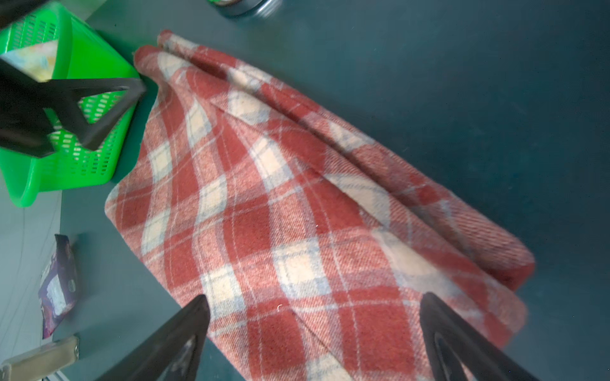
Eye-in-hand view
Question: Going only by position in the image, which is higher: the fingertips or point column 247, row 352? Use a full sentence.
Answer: In the image, the fingertips appear higher than point column 247, row 352.

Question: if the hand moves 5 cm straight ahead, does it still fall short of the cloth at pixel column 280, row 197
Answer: yes

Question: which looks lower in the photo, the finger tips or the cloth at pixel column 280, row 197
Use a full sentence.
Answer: In the photo, the finger tips appear lower than the cloth at pixel column 280, row 197.

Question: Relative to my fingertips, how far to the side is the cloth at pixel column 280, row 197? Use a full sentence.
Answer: Centering the tool tip on the cloth at pixel column 280, row 197 calls for a sideways translation of 24 mm to the left.

